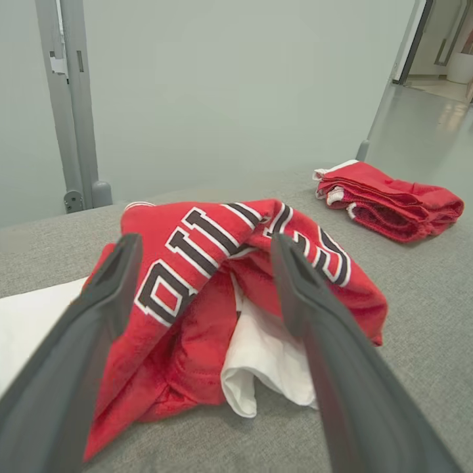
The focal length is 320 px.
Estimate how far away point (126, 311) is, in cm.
8.5
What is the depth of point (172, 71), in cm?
67.4
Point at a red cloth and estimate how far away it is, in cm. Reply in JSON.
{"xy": [405, 209], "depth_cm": 35.7}
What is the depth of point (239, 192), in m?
0.450
